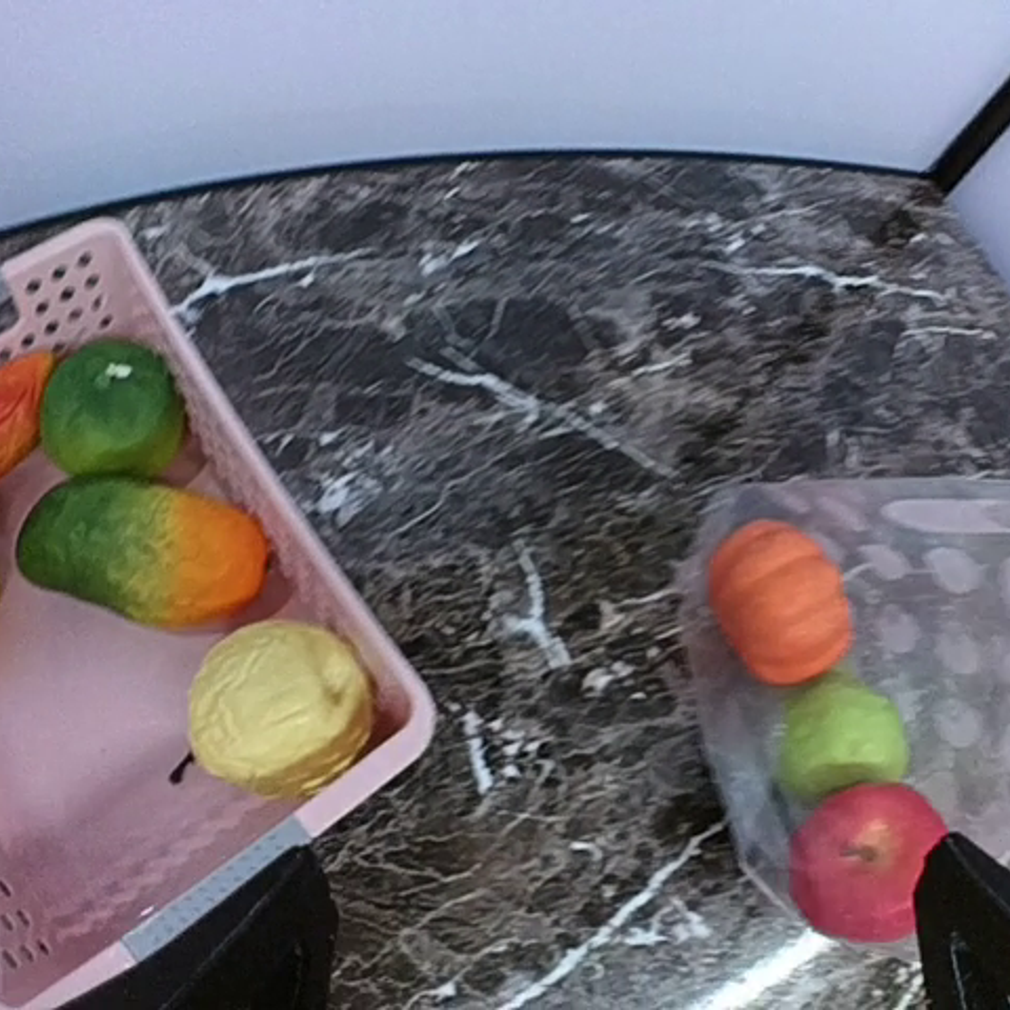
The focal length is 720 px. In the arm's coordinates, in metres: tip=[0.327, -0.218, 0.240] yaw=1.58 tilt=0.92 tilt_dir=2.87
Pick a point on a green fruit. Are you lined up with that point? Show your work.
Green fruit: pixel (112, 411)
Spot straight below the gripper: (442, 850)
Offset right in the picture ≈ -0.173 m
Offset up in the picture ≈ 0.167 m
Picture right, in the arm's axes = (cos(yaw), sin(yaw)) = (cos(1.58), sin(1.58)) = (-0.009, 1.000)
Picture up, in the arm's axes = (-sin(yaw), cos(yaw)) = (-1.000, -0.009)
Move = offset right × picture right + offset up × picture up = -0.173 × (-0.009, 1.000) + 0.167 × (-1.000, -0.009) = (-0.165, -0.175) m
New position = tip + move = (0.327, -0.218) + (-0.165, -0.175) = (0.162, -0.393) m
Distance to move = √((-0.165)² + (-0.175)²) = 0.241 m
Lined up (within 0.02 m)? 0.241 ≥ 0.02, so no
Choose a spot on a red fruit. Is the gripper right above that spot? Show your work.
Red fruit: pixel (861, 851)
Spot straight below the gripper: (442, 850)
Offset right in the picture ≈ 0.158 m
Offset up in the picture ≈ -0.004 m
Picture right, in the arm's axes = (cos(yaw), sin(yaw)) = (cos(1.58), sin(1.58)) = (-0.009, 1.000)
Picture up, in the arm's axes = (-sin(yaw), cos(yaw)) = (-1.000, -0.009)
Move = offset right × picture right + offset up × picture up = 0.158 × (-0.009, 1.000) + (-0.004) × (-1.000, -0.009) = (0.003, 0.158) m
New position = tip + move = (0.327, -0.218) + (0.003, 0.158) = (0.330, -0.060) m
Distance to move = √(0.003² + 0.158²) = 0.158 m
Lined up (within 0.02 m)? 0.158 ≥ 0.02, so no
